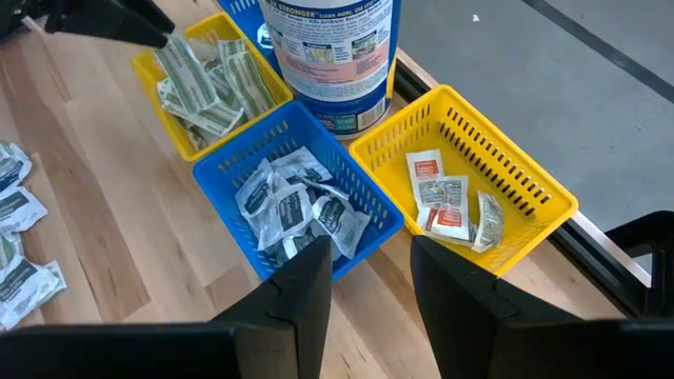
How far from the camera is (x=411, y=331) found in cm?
28.1

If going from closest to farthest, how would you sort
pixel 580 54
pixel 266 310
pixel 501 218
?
pixel 266 310
pixel 501 218
pixel 580 54

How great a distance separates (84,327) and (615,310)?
0.35 meters

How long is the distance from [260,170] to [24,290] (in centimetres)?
24.1

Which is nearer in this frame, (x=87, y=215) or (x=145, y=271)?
(x=145, y=271)

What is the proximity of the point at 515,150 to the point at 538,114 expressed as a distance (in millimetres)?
1278

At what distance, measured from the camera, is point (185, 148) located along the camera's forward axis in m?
0.31

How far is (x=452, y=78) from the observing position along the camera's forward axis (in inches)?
57.00

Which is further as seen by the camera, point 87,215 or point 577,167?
point 577,167

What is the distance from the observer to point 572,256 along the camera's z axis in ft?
0.94

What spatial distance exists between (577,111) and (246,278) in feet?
4.95

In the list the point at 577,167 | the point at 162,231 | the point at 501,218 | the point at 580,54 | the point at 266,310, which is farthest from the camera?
the point at 580,54

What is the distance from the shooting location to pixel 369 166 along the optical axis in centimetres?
32.4

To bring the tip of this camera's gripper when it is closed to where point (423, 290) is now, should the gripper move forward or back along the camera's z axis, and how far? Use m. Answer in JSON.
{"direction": "back", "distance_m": 0.018}

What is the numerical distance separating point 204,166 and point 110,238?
133 mm

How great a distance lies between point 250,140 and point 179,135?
6.7 centimetres

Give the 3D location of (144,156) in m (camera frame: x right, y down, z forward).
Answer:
(-0.215, -0.035, 0.366)

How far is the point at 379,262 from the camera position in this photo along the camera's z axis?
305 millimetres

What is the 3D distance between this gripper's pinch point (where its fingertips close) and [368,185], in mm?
169

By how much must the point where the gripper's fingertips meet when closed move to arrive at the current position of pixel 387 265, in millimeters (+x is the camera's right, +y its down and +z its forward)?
(28, 50, 194)

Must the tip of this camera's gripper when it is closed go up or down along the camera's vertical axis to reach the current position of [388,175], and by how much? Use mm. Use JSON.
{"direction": "up", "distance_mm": 32}

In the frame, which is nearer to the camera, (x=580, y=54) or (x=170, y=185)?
(x=170, y=185)

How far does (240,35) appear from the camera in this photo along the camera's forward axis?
0.35 metres

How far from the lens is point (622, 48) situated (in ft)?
4.78

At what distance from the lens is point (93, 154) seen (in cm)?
37.1

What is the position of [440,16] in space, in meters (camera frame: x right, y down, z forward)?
(0.460, -0.817, 1.597)

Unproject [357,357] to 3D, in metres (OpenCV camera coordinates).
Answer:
(0.012, 0.137, 0.276)
